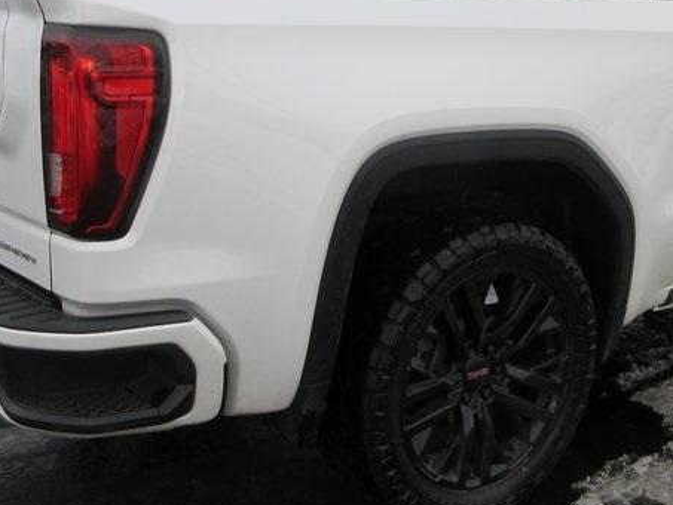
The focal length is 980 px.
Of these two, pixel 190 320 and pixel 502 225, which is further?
pixel 502 225

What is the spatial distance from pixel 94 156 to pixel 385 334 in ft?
2.75

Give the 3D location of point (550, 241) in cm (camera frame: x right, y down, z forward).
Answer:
(59, -3, 266)

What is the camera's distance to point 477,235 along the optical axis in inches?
100.0

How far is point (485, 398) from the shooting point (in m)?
2.75

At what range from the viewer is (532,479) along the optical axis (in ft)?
9.44

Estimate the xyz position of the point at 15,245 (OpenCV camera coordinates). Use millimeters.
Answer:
(-689, -21, 2259)

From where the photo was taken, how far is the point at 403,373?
2517 mm

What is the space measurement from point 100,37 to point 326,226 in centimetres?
63

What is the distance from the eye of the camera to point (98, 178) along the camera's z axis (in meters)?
2.07

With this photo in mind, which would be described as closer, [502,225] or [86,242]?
[86,242]

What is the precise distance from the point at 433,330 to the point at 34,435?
158 cm

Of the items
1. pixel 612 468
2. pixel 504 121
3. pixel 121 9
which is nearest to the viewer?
pixel 121 9

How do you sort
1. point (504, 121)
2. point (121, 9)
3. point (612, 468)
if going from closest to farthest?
point (121, 9) → point (504, 121) → point (612, 468)

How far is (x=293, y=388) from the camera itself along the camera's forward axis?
2368 mm

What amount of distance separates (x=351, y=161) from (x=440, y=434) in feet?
3.06

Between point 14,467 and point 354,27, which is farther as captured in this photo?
point 14,467

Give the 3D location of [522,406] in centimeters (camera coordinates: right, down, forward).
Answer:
(53, 44, 280)

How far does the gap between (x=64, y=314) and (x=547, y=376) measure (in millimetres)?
1358

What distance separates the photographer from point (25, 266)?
87.8 inches

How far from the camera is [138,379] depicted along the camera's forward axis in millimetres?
2237

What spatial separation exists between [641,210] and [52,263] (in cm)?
161

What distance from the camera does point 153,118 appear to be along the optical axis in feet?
6.72
